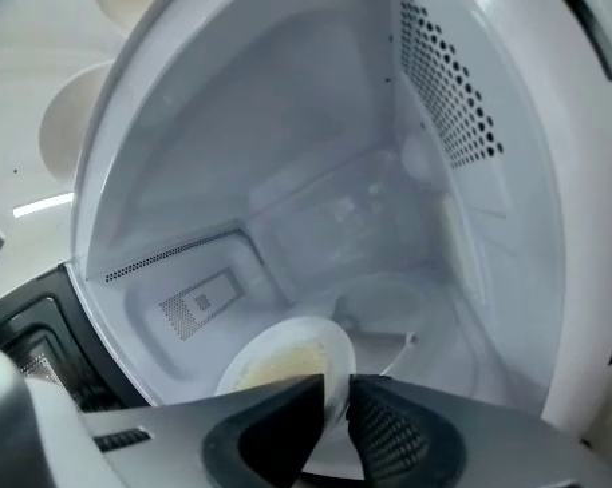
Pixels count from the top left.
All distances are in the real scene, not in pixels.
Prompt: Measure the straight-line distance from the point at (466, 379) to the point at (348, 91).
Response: 17.5 cm

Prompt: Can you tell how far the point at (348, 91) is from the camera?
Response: 10.2 cm

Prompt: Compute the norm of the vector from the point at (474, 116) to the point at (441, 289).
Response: 16.3 cm

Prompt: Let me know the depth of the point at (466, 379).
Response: 7.3 cm

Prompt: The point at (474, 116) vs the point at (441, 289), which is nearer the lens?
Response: the point at (474, 116)

